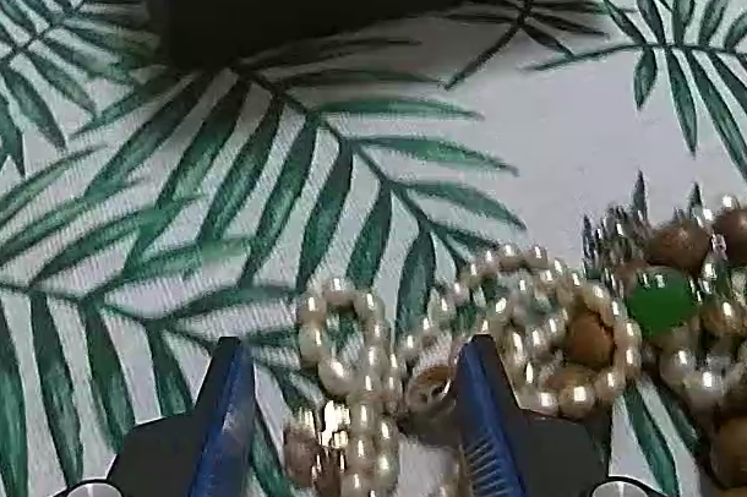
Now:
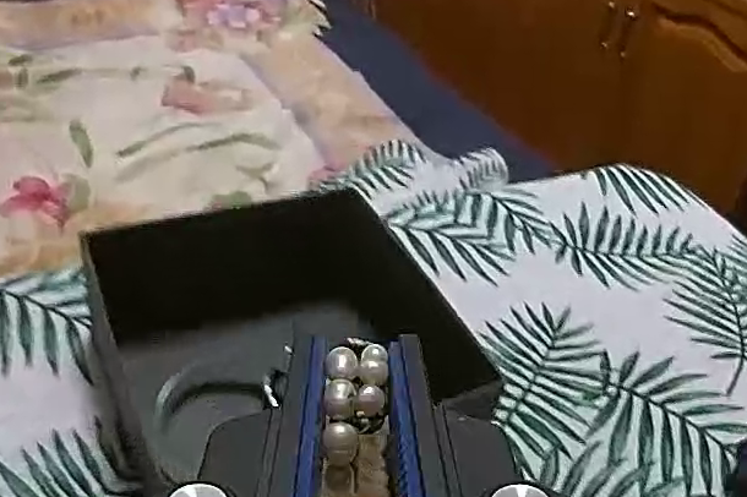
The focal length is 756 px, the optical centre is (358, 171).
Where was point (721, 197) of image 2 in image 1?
out of view
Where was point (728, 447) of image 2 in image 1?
out of view
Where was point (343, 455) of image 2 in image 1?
moved
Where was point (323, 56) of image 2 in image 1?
out of view
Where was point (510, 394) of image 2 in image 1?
out of view
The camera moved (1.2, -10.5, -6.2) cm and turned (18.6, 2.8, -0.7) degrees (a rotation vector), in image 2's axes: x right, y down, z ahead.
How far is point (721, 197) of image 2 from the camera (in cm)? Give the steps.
Same point in image 1: out of view, so can't triangulate
Estimated depth ≈ 131.6 cm
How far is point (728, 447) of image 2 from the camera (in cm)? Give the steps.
Same point in image 1: out of view, so can't triangulate
Estimated depth ≈ 31.0 cm
